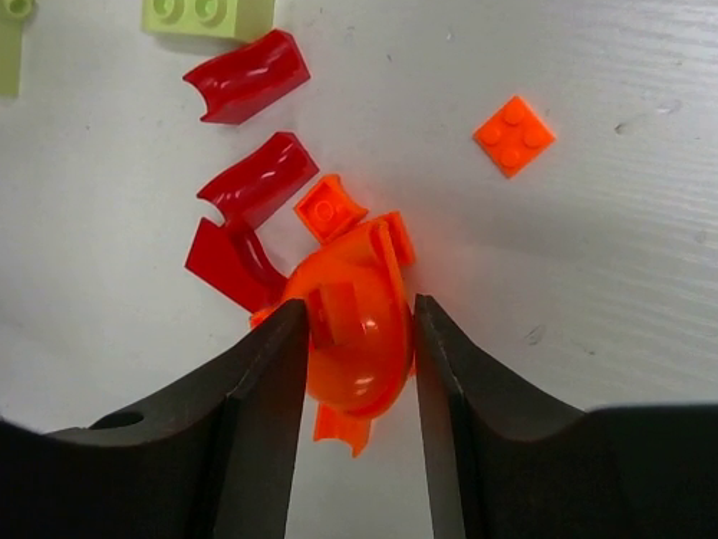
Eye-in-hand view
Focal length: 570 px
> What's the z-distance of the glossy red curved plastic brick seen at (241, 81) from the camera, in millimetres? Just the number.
173
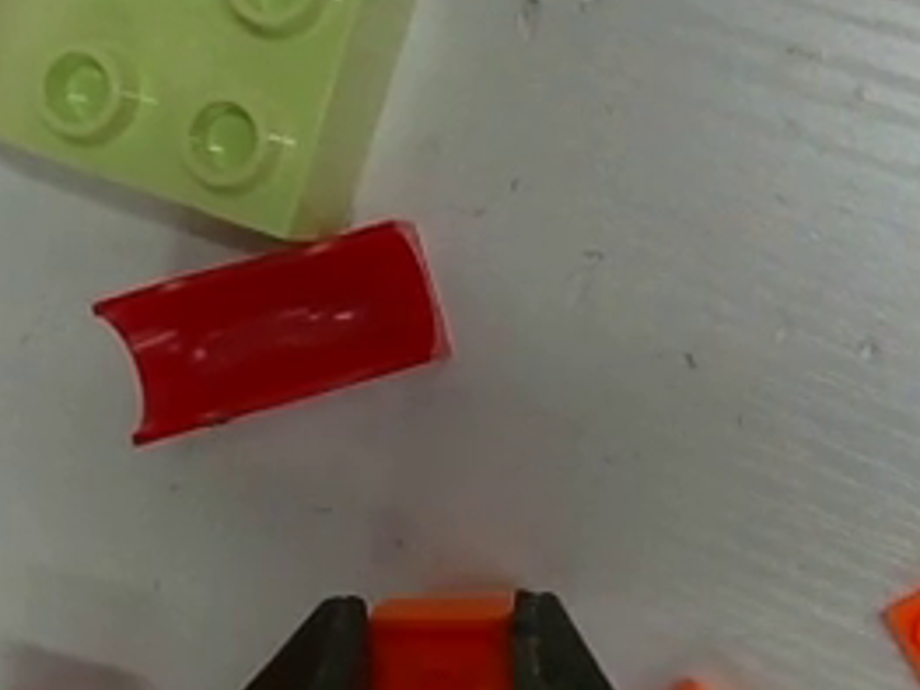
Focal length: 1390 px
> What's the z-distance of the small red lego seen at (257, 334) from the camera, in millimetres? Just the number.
146
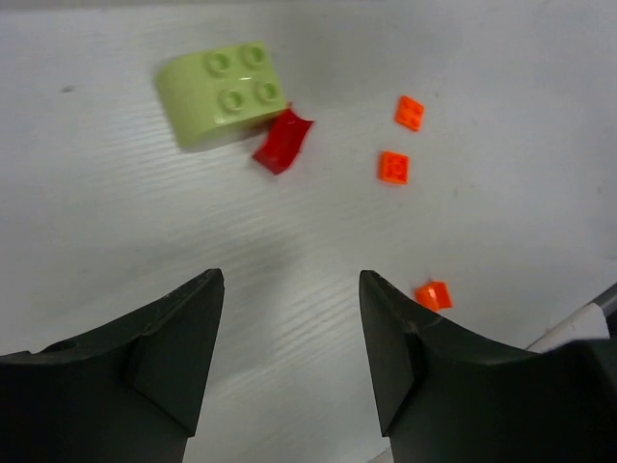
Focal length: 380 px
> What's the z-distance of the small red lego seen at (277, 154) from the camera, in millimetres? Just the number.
171
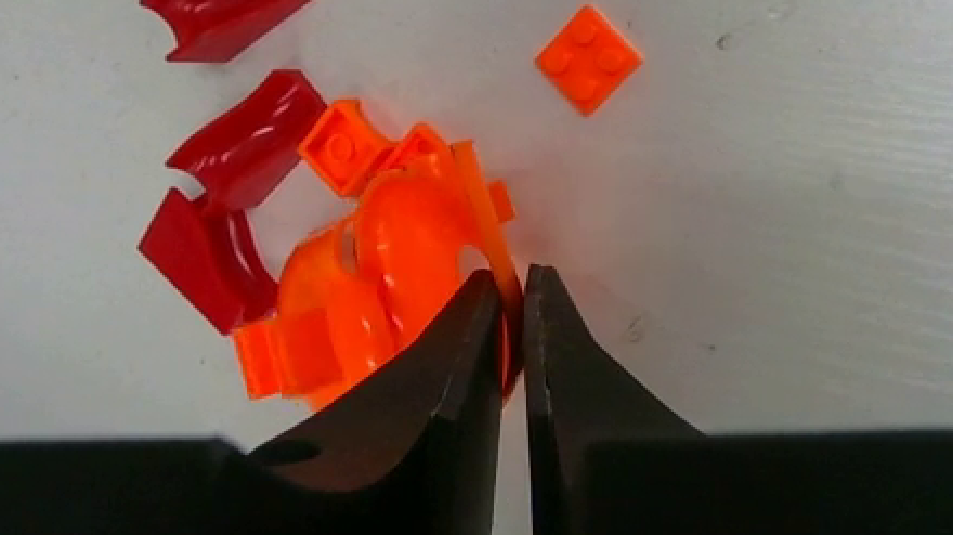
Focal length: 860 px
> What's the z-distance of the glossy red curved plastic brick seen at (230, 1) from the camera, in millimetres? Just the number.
188
